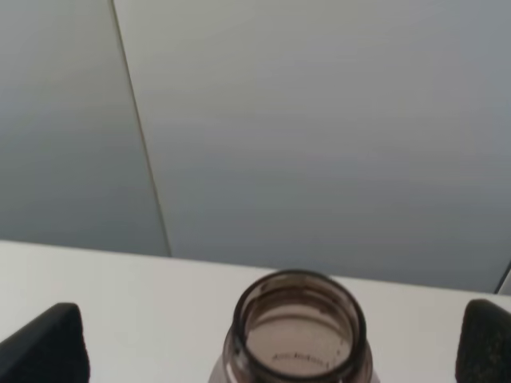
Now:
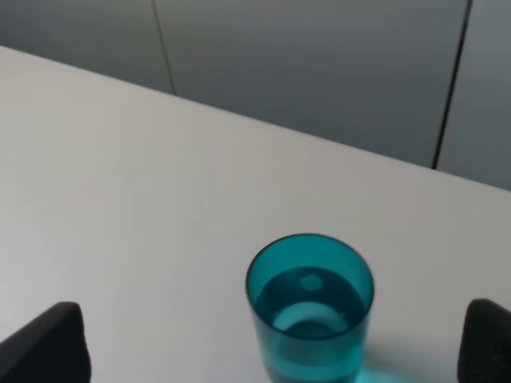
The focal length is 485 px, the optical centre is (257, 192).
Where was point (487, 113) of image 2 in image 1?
[186, 182]
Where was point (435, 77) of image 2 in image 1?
[128, 156]
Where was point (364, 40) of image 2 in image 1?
[44, 130]
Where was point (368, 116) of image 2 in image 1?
[83, 200]
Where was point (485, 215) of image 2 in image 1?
[166, 308]
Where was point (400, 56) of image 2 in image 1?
[86, 141]
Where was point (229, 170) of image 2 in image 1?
out of view
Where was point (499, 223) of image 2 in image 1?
[179, 313]
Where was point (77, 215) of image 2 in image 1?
out of view
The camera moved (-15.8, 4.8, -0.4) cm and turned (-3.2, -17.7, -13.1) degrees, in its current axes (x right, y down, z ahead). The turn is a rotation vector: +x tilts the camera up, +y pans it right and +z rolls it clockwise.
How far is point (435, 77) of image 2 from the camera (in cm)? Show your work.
Same point in image 1: (128, 156)
Lens distortion: small
With the camera's turn undone = (128, 156) rotated by (3.2, 17.7, 13.1) degrees = (293, 119)
Disparity in x = 293 - 435 = -142 px
Pixels from centre = 293 - 257 = 36 px
Depth = (focal length * move right - pixels from centre * move ahead) / disparity = (485 * (-15.8) - 36 * (-0.4)) / (-142) = (-7663 - (-14.4)) / (-142) = -7648.6 / (-142) = 53.9 cm
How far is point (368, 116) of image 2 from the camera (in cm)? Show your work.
Same point in image 1: (83, 200)
Lens distortion: small
With the camera's turn undone = (83, 200) rotated by (3.2, 17.7, 13.1) degrees = (244, 152)
Disparity in x = 244 - 368 = -124 px
Pixels from centre = 244 - 257 = -13 px
Depth = (focal length * move right - pixels from centre * move ahead) / disparity = (485 * (-15.8) - (-13) * (-0.4)) / (-124) = (-7663 - 5.2) / (-124) = -7668.2 / (-124) = 61.8 cm
